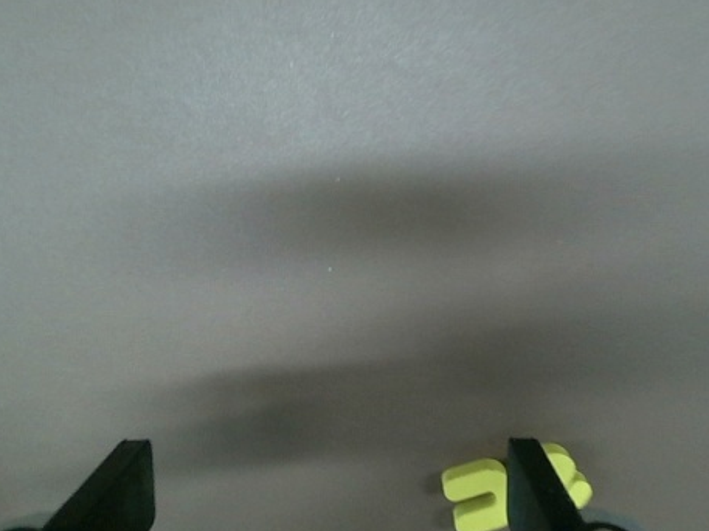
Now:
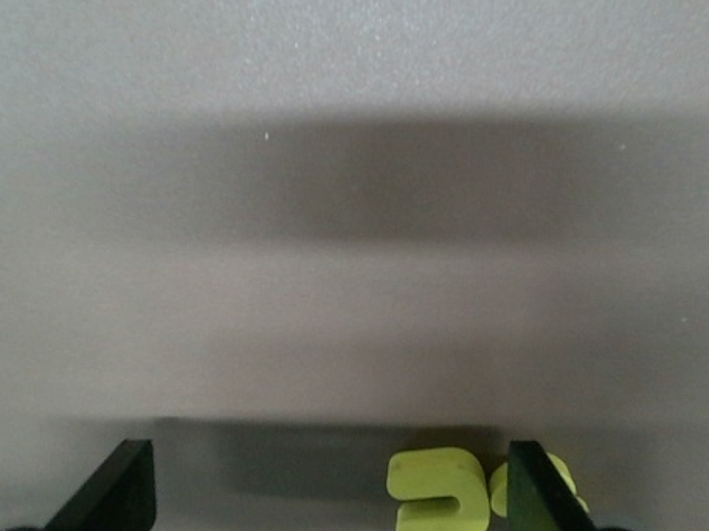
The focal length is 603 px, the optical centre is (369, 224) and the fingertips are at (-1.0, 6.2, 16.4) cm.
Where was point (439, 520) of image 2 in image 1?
[484, 511]
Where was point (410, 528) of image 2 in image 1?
[464, 520]
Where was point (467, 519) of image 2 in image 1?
[503, 506]
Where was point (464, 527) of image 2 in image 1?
[502, 512]
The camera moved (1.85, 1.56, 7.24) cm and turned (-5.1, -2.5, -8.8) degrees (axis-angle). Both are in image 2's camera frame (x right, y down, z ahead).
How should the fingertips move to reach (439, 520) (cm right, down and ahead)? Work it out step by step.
In image 1: (484, 511)
Lens distortion: small
Corrected for the turn = (484, 511) rotated by (5.1, 2.5, 8.8) degrees = (466, 465)
Disparity in y = 465 - 520 = -55 px
Pixels from centre = 465 - 224 = 241 px
Depth = (focal length * move down - pixels from centre * move ahead) / disparity = (603 * 1.56 - 241 * 7.24) / (-55) = (940.68 - 1744.84) / (-55) = -804.16 / (-55) = 14.6 cm
Right of the camera = (x - centre x) * depth / focal length = (439 - 369) * 14.6 / 603 = 1.7 cm
Down from the camera = (y - centre y) * depth / focal length = (520 - 224) * 14.6 / 603 = 7.2 cm
Offset = (right, down, depth) - fingertips = (1.7, 7.2, 14.6) - (-1.0, 6.2, 16.4) = (2.7, 1.0, -1.8) cm
Between the fingers? maybe
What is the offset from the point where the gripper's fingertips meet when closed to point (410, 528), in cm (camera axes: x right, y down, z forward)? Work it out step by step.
In image 1: (464, 520)
Lens distortion: small
Corrected for the turn = (464, 520) rotated by (5.1, 2.5, 8.8) degrees = (446, 470)
Disparity in y = 470 - 528 = -58 px
Pixels from centre = 470 - 224 = 246 px
Depth = (focal length * move down - pixels from centre * move ahead) / disparity = (603 * 1.56 - 246 * 7.24) / (-58) = (940.68 - 1781.04) / (-58) = -840.36 / (-58) = 14.5 cm
Right of the camera = (x - centre x) * depth / focal length = (410 - 369) * 14.5 / 603 = 1.0 cm
Down from the camera = (y - centre y) * depth / focal length = (528 - 224) * 14.5 / 603 = 7.3 cm
Offset = (right, down, depth) - fingertips = (1.0, 7.3, 14.5) - (-1.0, 6.2, 16.4) = (2.0, 1.1, -1.9) cm
Between the fingers? maybe
